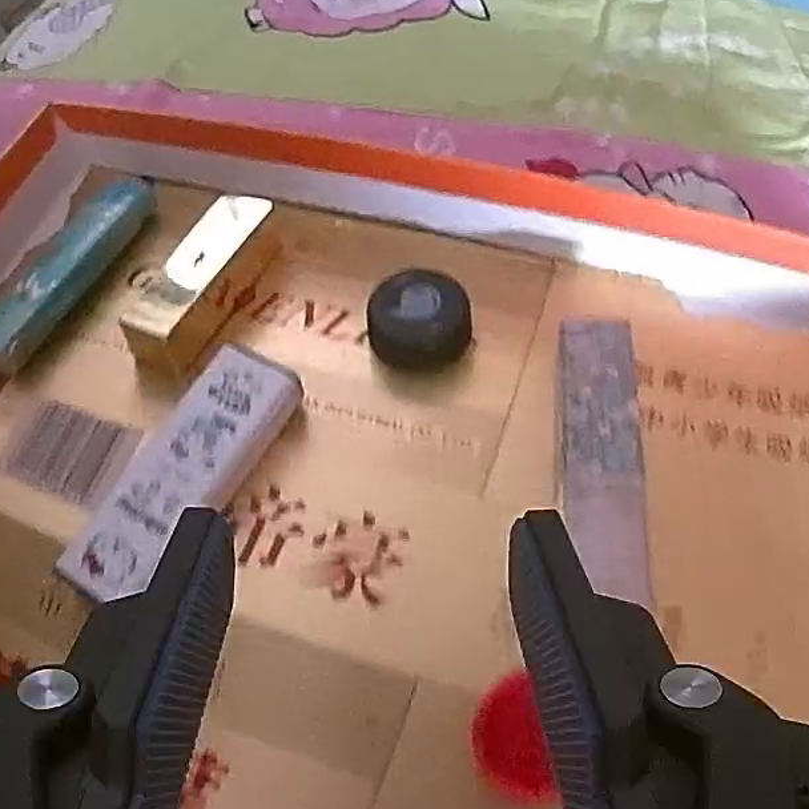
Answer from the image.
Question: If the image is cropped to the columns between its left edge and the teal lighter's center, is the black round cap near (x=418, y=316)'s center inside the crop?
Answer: No

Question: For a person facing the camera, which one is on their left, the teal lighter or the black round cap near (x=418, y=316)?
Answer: The black round cap

